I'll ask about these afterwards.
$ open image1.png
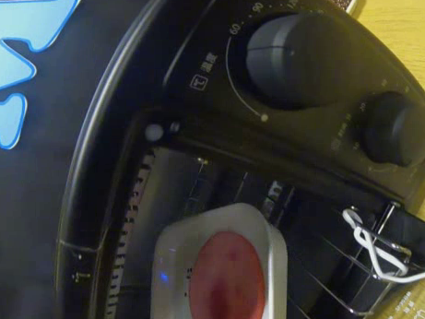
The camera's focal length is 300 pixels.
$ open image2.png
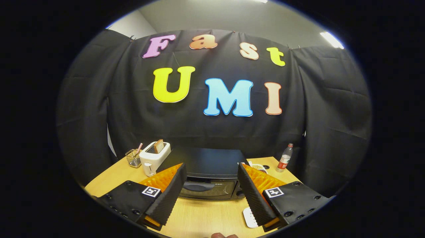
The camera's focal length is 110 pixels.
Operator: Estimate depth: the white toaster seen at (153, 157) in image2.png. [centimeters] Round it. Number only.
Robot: 37
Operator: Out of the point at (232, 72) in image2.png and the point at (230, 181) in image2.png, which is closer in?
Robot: point at (230, 181) in image2.png
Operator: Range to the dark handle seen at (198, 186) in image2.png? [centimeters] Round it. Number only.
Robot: 24
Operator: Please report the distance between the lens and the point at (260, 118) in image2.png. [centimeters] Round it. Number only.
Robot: 76
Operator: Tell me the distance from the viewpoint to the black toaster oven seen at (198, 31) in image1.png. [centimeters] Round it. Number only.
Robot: 9
